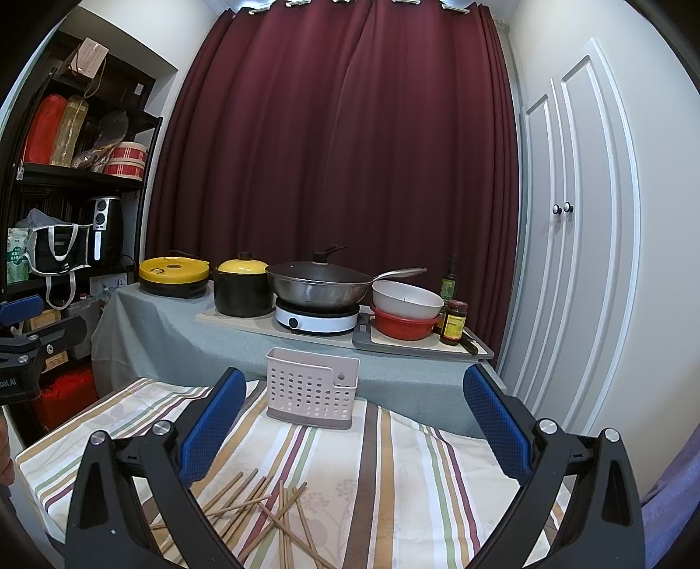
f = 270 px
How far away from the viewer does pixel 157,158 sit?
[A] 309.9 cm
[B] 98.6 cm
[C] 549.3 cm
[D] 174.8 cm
B
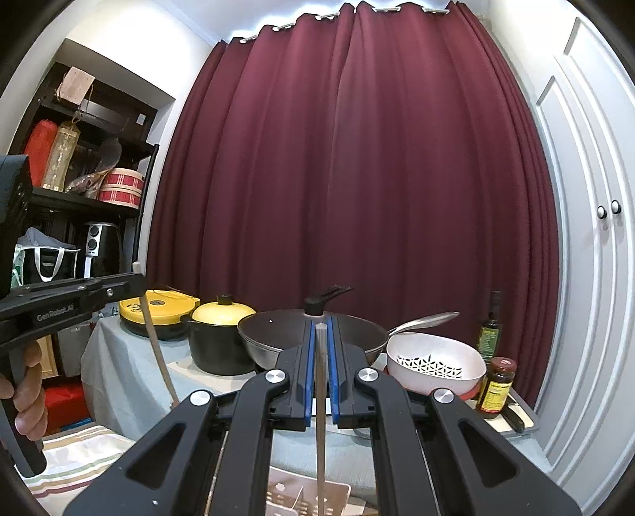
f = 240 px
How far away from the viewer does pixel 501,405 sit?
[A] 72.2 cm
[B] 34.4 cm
B
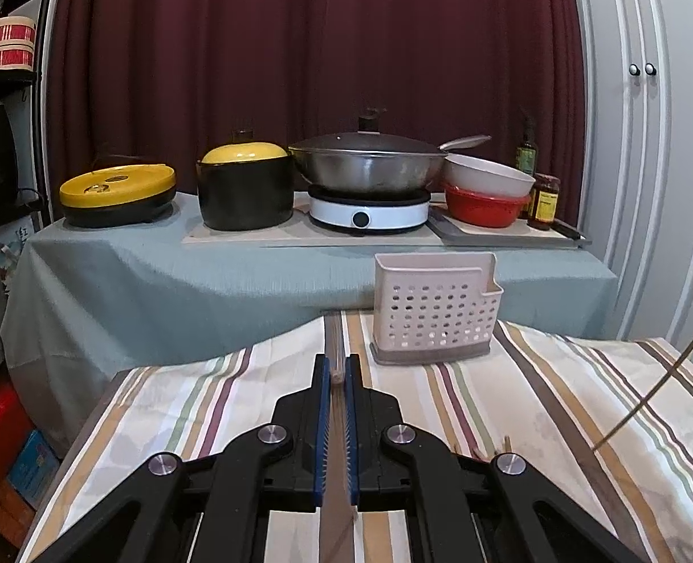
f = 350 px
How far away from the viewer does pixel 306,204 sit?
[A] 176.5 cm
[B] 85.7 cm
B
